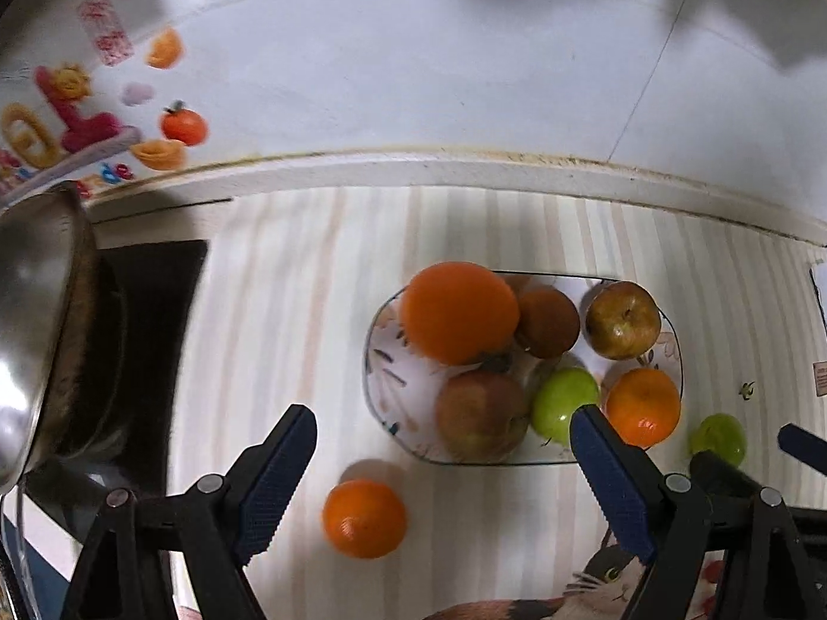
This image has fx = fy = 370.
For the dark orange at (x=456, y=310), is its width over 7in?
no
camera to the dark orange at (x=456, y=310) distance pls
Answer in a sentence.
Seen from the camera, the dark orange at (x=456, y=310) lies at a depth of 24.2cm.
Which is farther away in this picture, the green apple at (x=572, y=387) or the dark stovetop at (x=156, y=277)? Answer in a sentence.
Measured from the camera, the farther of the green apple at (x=572, y=387) and the dark stovetop at (x=156, y=277) is the dark stovetop.
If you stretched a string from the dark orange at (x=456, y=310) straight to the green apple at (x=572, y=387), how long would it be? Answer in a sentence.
The real-world distance between the dark orange at (x=456, y=310) and the green apple at (x=572, y=387) is approximately 10.1cm.
